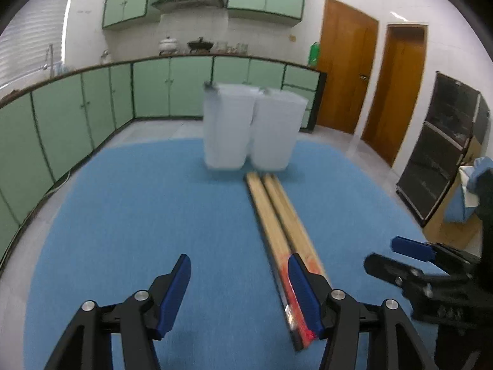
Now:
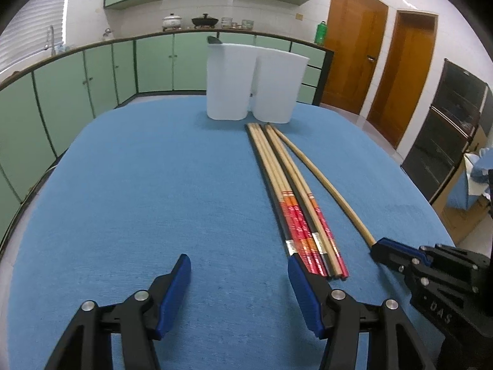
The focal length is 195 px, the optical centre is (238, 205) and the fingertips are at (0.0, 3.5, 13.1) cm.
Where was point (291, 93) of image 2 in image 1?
[289, 137]
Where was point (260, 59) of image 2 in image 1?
[258, 105]
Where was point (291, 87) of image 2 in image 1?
[289, 131]
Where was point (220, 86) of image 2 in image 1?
[218, 134]
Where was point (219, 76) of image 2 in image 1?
[216, 126]
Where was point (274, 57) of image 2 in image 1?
[271, 102]
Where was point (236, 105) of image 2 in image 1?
[234, 154]
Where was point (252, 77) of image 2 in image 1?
[250, 125]
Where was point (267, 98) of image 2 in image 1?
[265, 144]
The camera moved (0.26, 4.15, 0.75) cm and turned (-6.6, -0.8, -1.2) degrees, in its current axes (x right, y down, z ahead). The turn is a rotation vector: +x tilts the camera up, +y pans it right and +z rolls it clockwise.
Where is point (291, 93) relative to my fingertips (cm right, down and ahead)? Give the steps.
Match in image 1: (289, 137)
Lens distortion: too large to triangulate
Depth by eye ≈ 25.6 cm
Right of the camera ≈ 8.1 cm
Down from the camera ≈ -17.1 cm
From the fingertips = (right, down, depth) - fingertips = (8.1, -17.1, 25.6) - (0.0, 3.5, 13.1) = (8.1, -20.6, 12.5) cm
Between the fingers? no
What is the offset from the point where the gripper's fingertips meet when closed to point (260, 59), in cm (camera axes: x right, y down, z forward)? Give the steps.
Match in image 1: (258, 105)
Lens distortion: too large to triangulate
Depth by eye ≈ 21.1 cm
Right of the camera ≈ 3.1 cm
Down from the camera ≈ -19.9 cm
From the fingertips = (right, down, depth) - fingertips = (3.1, -19.9, 21.1) - (0.0, 3.5, 13.1) = (3.1, -23.4, 8.0) cm
Between the fingers? no
